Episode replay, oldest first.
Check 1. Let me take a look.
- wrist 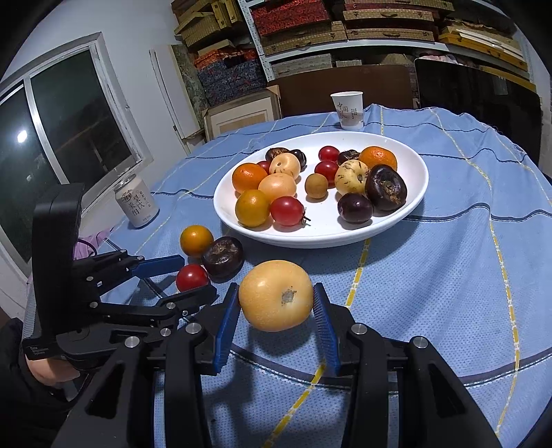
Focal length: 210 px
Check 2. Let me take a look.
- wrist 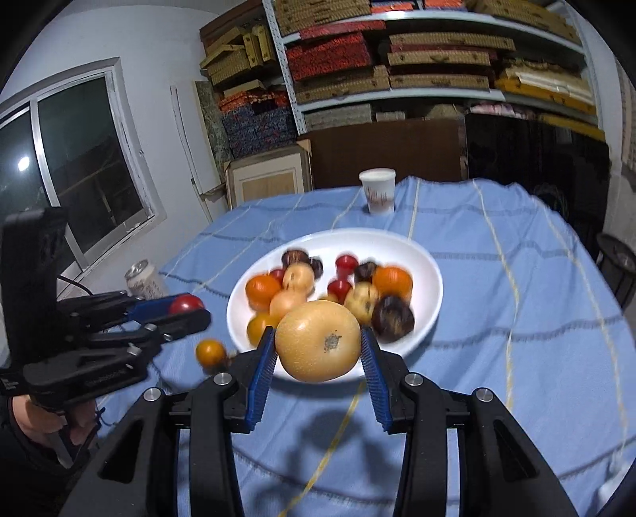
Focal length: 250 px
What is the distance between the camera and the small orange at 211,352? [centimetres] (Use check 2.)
Approximately 23.8 cm.
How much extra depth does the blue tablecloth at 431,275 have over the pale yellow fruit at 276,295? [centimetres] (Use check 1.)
2.6 cm.
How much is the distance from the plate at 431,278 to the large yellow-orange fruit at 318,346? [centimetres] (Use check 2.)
Looks like 20.2 cm.
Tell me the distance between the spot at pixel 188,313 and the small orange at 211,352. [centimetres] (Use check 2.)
Approximately 10.8 cm.
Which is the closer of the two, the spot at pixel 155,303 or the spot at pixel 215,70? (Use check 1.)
The spot at pixel 155,303.
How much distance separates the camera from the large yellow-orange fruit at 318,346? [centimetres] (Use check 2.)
Roughly 10.5 cm from the viewpoint.
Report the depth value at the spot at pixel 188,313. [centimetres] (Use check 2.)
15.2 cm or so.
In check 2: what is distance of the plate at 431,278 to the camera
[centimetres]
25.9 cm.
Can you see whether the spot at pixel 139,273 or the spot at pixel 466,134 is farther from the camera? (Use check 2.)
The spot at pixel 466,134 is deeper.
